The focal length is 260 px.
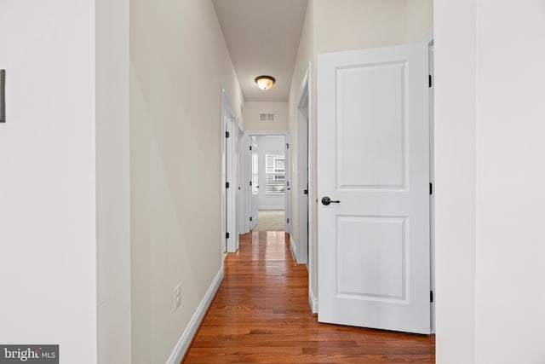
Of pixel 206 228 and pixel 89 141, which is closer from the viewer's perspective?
pixel 89 141

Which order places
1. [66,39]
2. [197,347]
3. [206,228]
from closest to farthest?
1. [66,39]
2. [197,347]
3. [206,228]

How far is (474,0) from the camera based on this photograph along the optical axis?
25.4 inches

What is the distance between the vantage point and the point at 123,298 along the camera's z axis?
2.58ft

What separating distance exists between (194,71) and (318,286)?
1865 mm

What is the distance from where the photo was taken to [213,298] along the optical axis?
7.89ft

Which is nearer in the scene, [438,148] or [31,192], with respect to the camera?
[31,192]

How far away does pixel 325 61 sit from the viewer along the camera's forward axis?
1.96 meters

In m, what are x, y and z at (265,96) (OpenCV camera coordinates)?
(-0.14, -1.64, 5.07)

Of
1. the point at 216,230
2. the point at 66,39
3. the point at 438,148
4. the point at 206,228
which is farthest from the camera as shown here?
the point at 216,230

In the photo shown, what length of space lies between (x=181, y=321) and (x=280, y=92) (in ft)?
13.6

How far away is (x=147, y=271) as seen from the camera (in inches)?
47.0

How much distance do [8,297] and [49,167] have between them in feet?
1.15

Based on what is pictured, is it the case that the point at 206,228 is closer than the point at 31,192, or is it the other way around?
the point at 31,192

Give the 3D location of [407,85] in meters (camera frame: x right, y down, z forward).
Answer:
(0.94, -0.67, 1.83)

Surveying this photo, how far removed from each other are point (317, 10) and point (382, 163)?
1.30 metres

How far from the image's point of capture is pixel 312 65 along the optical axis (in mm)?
2221

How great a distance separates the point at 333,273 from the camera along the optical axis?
6.46 feet

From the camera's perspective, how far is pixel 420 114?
1818mm

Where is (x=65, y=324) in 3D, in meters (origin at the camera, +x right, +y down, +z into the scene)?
(-0.53, 0.36, 0.68)

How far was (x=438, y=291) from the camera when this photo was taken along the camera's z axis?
0.83m

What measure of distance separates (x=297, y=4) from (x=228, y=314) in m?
2.80

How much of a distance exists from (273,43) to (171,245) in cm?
273
